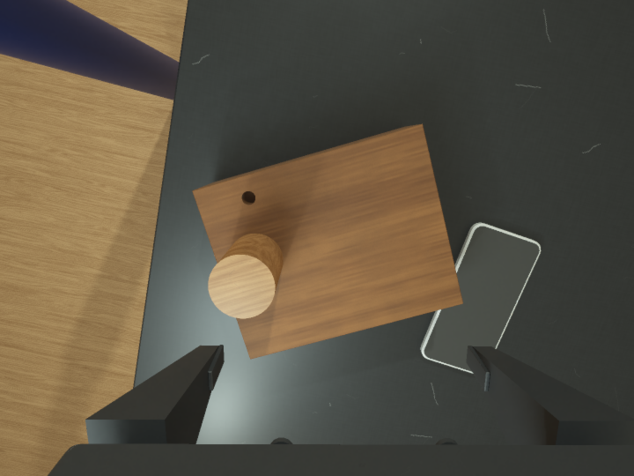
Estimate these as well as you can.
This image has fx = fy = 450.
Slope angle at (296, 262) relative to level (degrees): 0 deg
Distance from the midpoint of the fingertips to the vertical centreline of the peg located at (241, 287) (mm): 65 mm
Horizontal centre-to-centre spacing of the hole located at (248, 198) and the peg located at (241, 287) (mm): 50 mm
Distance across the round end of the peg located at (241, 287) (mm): 44 mm
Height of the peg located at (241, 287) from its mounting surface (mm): 67 mm
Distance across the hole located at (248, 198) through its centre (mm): 11 mm
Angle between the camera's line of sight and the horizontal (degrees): 78 deg
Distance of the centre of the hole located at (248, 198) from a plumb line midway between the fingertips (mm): 69 mm
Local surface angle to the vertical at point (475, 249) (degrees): 90 deg
